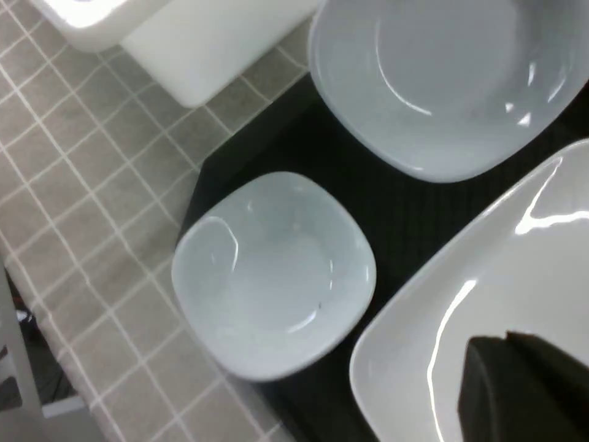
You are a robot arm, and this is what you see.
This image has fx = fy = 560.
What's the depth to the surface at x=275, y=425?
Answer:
359 mm
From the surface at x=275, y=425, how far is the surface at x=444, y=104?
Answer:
224 mm
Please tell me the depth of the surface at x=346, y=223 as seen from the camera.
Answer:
371 mm
